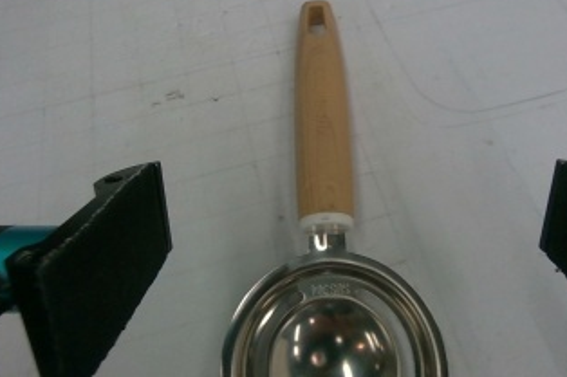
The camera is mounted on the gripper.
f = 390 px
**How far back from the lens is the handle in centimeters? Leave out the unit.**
15.4

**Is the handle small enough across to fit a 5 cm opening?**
Yes.

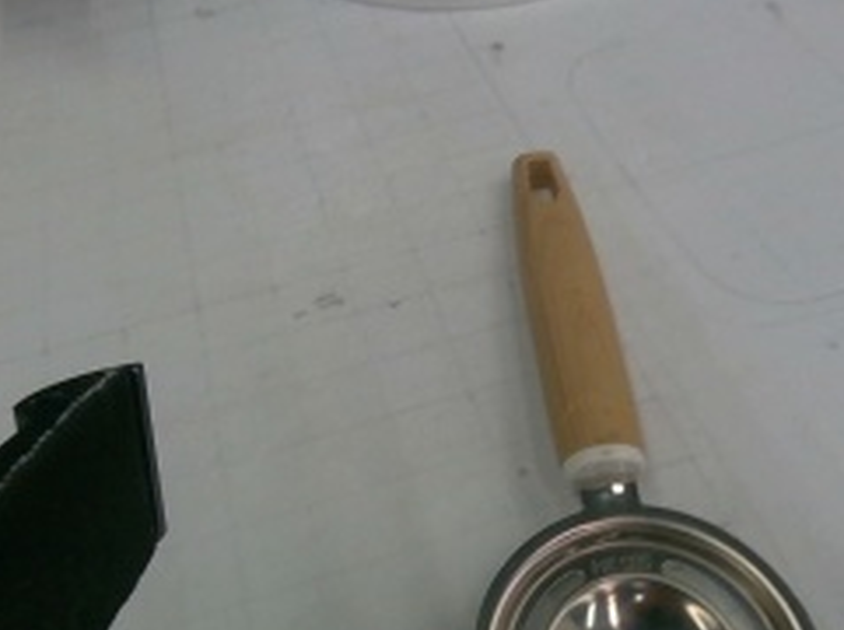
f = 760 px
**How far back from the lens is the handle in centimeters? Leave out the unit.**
20.1

